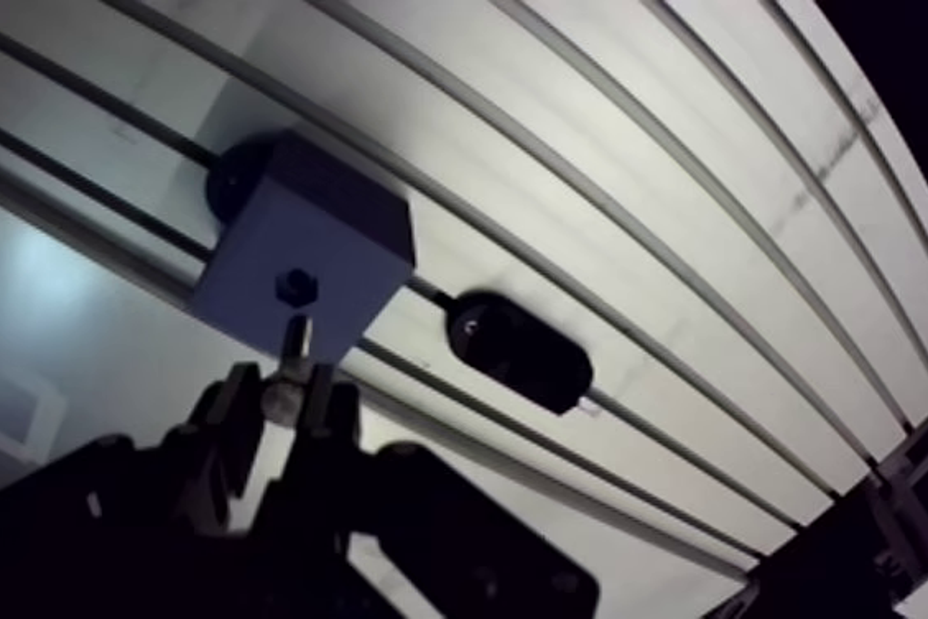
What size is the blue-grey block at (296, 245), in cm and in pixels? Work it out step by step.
Physical span ≈ 9.7 cm
Edge pixels: (240, 340), (345, 165)
Apparent span = √((345 − 240)² + (340 − 165)²) = 204 px
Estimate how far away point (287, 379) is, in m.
0.175
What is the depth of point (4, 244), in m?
0.311
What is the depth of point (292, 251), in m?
0.260
